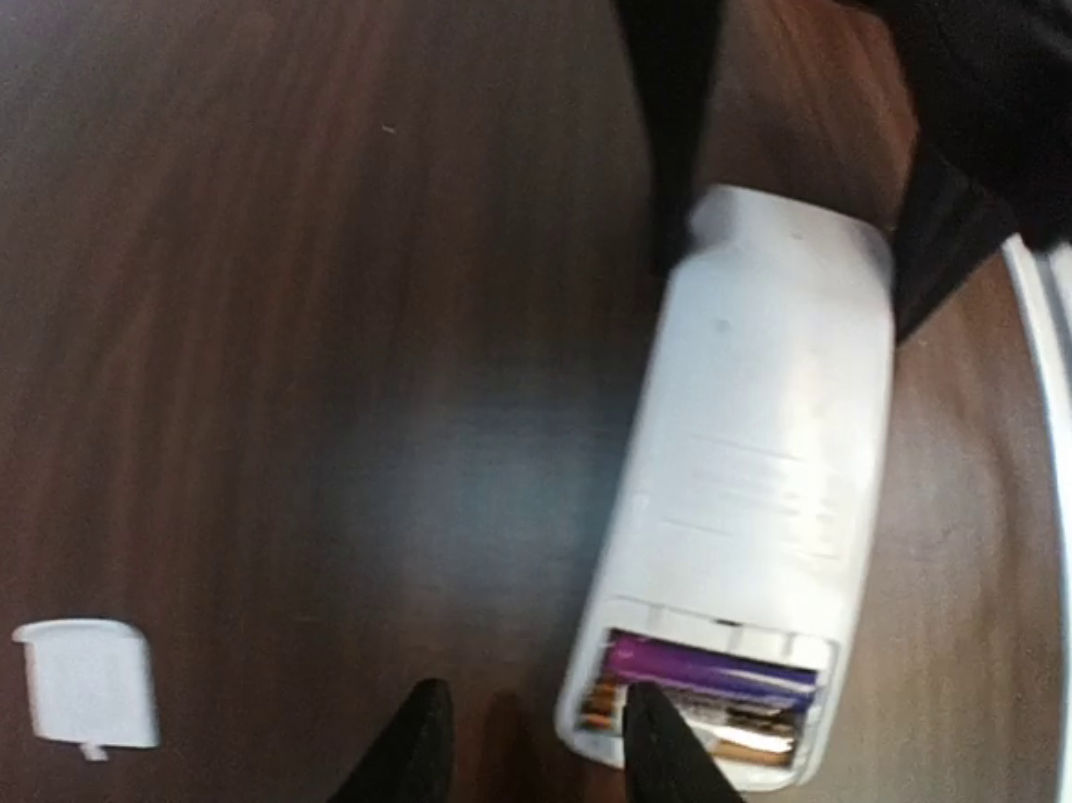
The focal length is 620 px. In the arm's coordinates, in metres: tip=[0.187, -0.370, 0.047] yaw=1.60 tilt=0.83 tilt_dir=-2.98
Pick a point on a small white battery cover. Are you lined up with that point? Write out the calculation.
Small white battery cover: pixel (90, 686)
Where the gripper would land if lowered vertically: (551, 697)
Gap right in the picture ~ -0.130 m
Gap up in the picture ~ -0.016 m
Picture right, in the arm's axes = (cos(yaw), sin(yaw)) = (cos(1.60), sin(1.60)) = (-0.029, 1.000)
Picture up, in the arm's axes = (-sin(yaw), cos(yaw)) = (-1.000, -0.029)
Move = gap right * picture right + gap up * picture up = -0.130 * (-0.029, 1.000) + (-0.016) * (-1.000, -0.029) = (0.020, -0.130) m
Goal = tip + move = (0.187, -0.370) + (0.020, -0.130) = (0.207, -0.500) m
Distance to move = sqrt(0.020**2 + (-0.130)**2) = 0.132 m
Lined up (within 0.02 m)? 0.132 >= 0.02, so no
